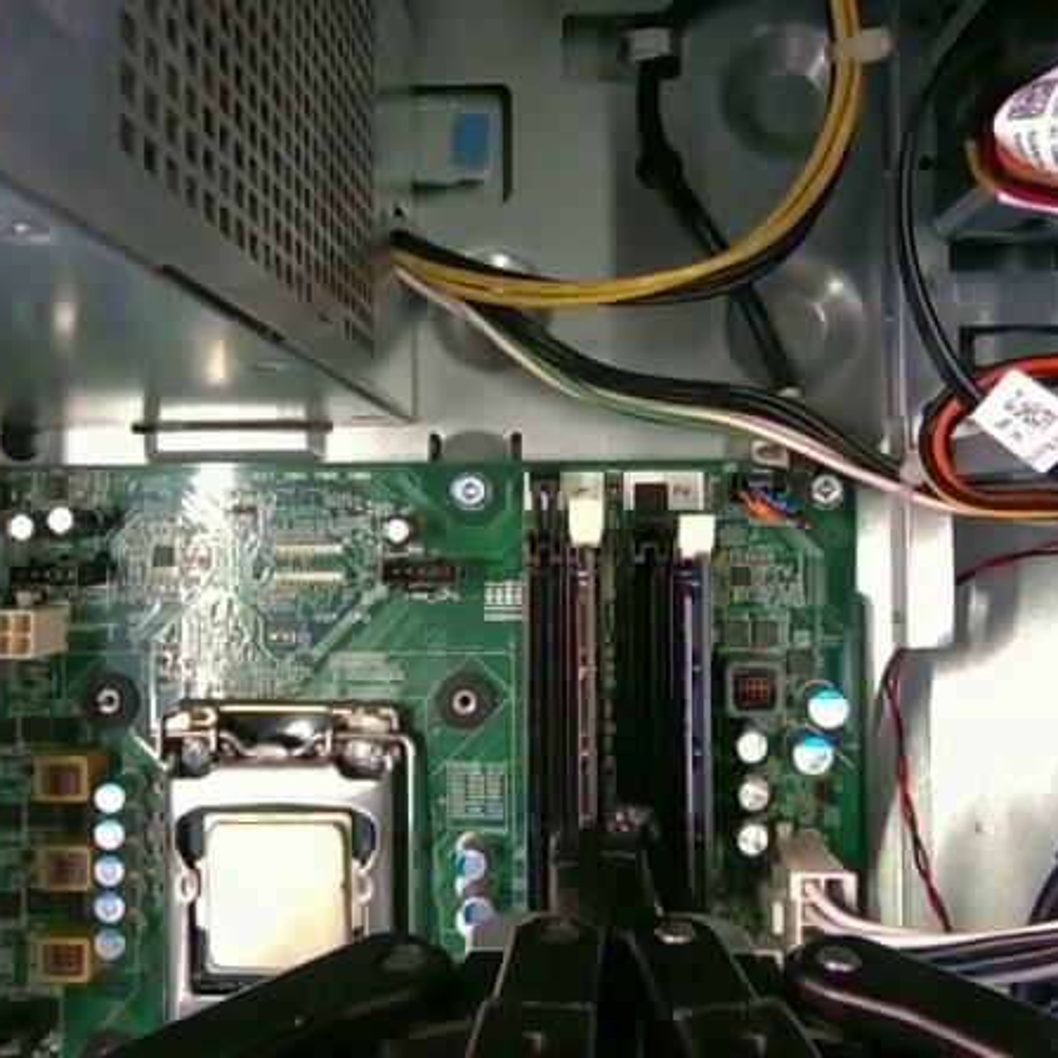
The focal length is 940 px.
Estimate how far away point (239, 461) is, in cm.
19.7
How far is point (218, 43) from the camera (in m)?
0.092
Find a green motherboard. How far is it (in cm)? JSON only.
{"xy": [34, 657], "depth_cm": 18.7}
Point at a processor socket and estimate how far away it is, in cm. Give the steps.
Position in the image: (291, 797)
Edges: (170, 860), (411, 851)
Apparent size = √((411 − 170)² + (860 − 851)²) = 241 px
Actual size ≈ 4.8 cm
Depth = focal length × actual size ÷ apparent size = 940 × 4.8 ÷ 241 = 18.7 cm
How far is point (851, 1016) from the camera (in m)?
0.095
